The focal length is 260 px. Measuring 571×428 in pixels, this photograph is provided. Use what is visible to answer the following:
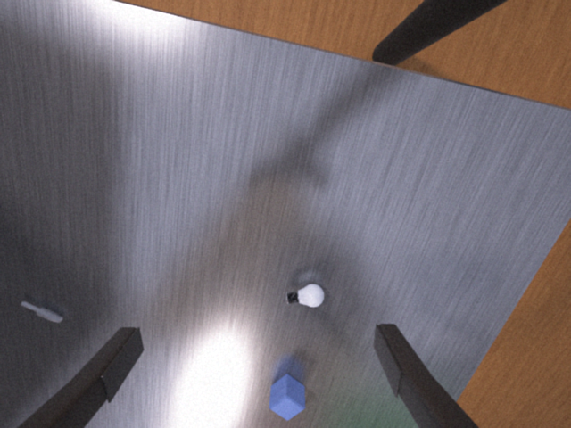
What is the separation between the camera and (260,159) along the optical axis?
216 millimetres

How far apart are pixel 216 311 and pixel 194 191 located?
0.423ft

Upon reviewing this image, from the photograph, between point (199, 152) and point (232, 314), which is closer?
point (199, 152)

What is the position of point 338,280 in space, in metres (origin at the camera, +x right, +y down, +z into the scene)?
(0.052, 0.065, 0.252)

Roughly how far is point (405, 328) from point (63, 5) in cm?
40.0

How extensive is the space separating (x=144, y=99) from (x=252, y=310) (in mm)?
216

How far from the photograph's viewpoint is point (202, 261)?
0.25 meters

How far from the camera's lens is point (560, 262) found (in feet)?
3.65

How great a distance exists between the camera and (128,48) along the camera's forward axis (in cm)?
19.2

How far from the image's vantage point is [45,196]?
232mm

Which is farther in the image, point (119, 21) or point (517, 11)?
point (517, 11)

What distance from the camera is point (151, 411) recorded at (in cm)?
32.1

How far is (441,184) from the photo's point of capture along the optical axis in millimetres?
218

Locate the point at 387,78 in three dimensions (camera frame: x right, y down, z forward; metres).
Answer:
(0.077, -0.102, 0.193)

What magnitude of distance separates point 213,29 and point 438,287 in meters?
0.29

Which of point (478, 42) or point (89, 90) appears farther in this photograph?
point (478, 42)

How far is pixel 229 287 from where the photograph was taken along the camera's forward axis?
258 millimetres

